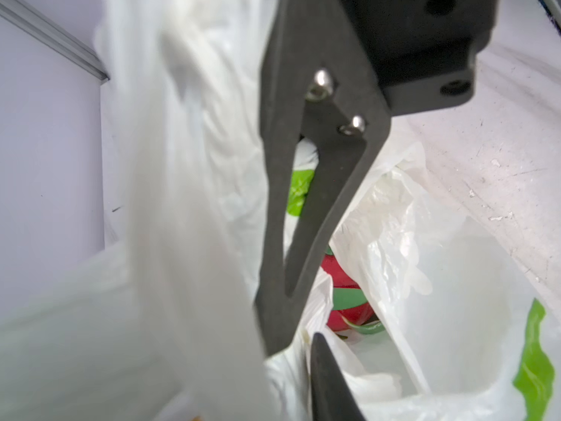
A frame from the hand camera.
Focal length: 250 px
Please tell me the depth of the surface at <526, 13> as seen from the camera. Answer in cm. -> about 28.7 cm
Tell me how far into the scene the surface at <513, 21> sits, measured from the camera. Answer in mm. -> about 291 mm
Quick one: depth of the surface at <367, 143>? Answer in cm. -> about 7.8 cm
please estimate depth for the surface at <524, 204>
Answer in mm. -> about 262 mm
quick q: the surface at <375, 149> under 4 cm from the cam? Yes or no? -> no
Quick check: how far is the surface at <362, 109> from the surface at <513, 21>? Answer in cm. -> about 38.8 cm
